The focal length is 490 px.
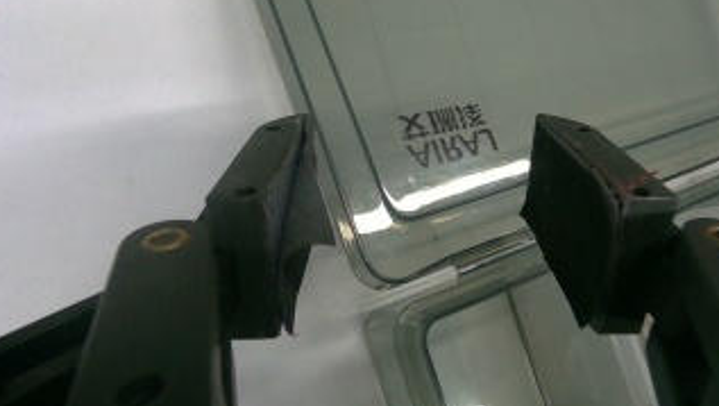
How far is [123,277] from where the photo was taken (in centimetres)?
6.8

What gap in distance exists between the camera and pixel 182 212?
4.79 inches

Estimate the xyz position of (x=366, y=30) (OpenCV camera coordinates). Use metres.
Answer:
(0.002, -0.051, 0.144)

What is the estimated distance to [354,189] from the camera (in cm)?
13.4

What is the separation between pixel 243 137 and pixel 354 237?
0.127ft

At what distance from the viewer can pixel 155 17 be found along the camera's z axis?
0.416 feet

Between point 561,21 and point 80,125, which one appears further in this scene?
point 561,21

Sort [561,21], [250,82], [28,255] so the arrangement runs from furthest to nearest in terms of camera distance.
1. [561,21]
2. [250,82]
3. [28,255]

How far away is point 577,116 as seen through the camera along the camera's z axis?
0.541 ft

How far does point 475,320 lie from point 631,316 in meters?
0.064

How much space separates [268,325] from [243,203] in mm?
21

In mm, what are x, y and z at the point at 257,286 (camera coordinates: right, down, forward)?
(-16, 13, 81)

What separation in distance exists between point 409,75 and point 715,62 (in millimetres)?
149

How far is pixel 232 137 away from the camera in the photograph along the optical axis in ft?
0.420

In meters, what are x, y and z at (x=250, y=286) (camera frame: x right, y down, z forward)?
(-0.017, 0.013, 0.081)

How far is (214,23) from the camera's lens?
0.131 meters

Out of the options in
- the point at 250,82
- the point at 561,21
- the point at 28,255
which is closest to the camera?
the point at 28,255

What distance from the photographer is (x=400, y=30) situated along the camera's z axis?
0.488 ft

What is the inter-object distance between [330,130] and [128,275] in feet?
0.249

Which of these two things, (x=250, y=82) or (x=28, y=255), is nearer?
(x=28, y=255)

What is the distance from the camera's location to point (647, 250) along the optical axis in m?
0.076

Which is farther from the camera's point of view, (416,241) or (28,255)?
(416,241)
